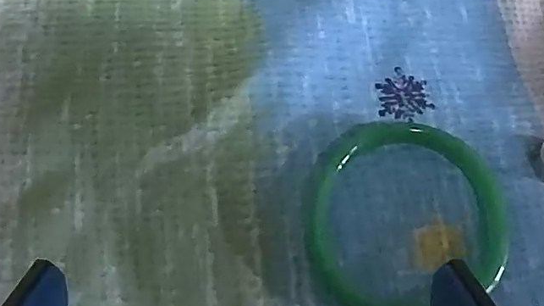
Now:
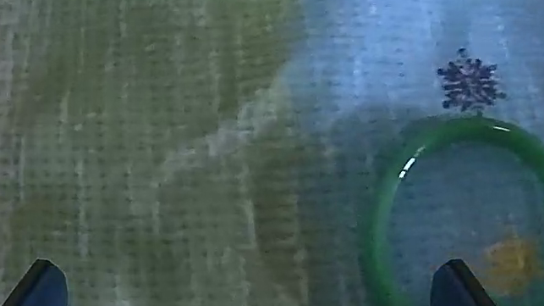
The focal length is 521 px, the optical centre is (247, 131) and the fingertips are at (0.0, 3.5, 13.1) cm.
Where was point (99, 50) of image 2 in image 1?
[94, 64]
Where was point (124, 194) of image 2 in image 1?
[113, 181]
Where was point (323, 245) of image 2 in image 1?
[274, 224]
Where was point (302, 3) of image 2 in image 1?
[263, 29]
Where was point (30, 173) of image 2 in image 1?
[35, 162]
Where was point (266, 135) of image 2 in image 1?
[230, 135]
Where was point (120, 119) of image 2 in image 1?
[111, 121]
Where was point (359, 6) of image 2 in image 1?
[310, 32]
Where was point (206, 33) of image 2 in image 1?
[183, 52]
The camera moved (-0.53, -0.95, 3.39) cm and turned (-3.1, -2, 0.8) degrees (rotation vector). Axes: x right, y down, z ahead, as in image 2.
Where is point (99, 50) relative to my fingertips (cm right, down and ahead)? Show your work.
Same point in image 1: (94, 64)
Lens distortion: small
Corrected for the turn = (94, 64) rotated by (3.1, 2, -0.8) degrees = (111, 38)
Disparity in x = 111 - 99 = 12 px
Pixels from centre = 111 - 247 = -136 px
Depth = (focal length × move right - pixels from centre × move ahead) / disparity = (521 × (-0.53) - (-136) × 3.39) / 12 = (-276.13 - (-461.04)) / 12 = 184.91 / 12 = 15.4 cm
Right of the camera ≈ -4.6 cm
Down from the camera ≈ -2.5 cm
From the fingertips = (right, down, depth) - fingertips = (-4.6, -2.5, 15.4) - (0.0, 3.5, 13.1) = (-4.6, -6.0, 2.3) cm
Between the fingers? no
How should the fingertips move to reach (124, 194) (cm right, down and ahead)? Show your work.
Same point in image 1: (113, 181)
Lens distortion: small
Corrected for the turn = (113, 181) rotated by (3.1, 2, -0.8) degrees = (133, 154)
Disparity in y = 154 - 194 = -40 px
Pixels from centre = 154 - 131 = 23 px
Depth = (focal length × move down - pixels from centre × move ahead) / disparity = (521 × (-0.95) - 23 × 3.39) / (-40) = (-494.95 - 77.97) / (-40) = -572.92 / (-40) = 14.3 cm
Right of the camera = (x - centre x) × depth / focal length = (124 - 247) × 14.3 / 521 = -3.4 cm
Down from the camera = (y - centre y) × depth / focal length = (194 - 131) × 14.3 / 521 = 1.7 cm
From the fingertips = (right, down, depth) - fingertips = (-3.4, 1.7, 14.3) - (0.0, 3.5, 13.1) = (-3.4, -1.8, 1.2) cm
Between the fingers? no
